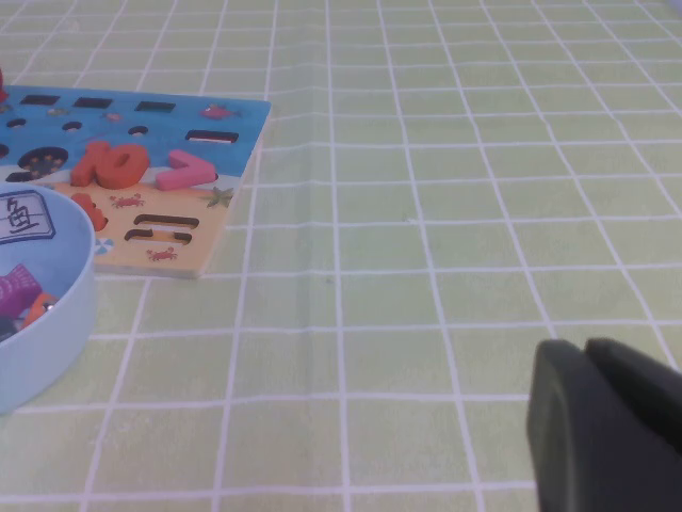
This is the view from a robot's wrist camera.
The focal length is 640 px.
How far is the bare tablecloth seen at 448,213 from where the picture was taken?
35.9cm
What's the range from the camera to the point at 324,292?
31.3cm
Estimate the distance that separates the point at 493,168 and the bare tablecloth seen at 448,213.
5.5cm
